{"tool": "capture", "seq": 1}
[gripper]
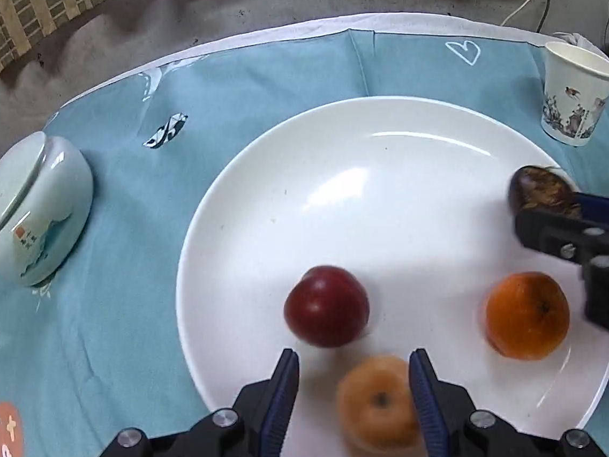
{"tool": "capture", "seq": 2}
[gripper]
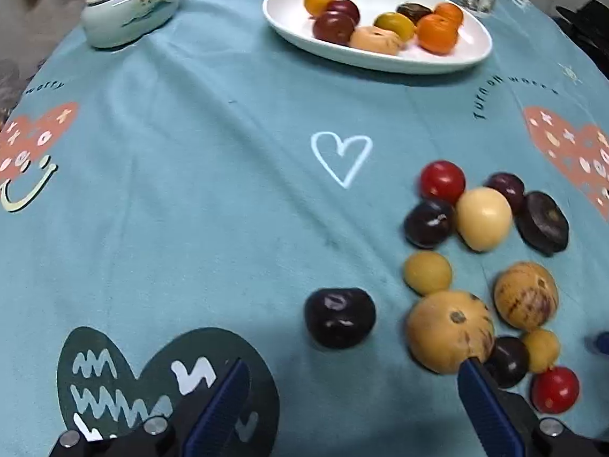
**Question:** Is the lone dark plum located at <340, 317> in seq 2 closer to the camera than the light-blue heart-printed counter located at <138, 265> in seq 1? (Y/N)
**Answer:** Y

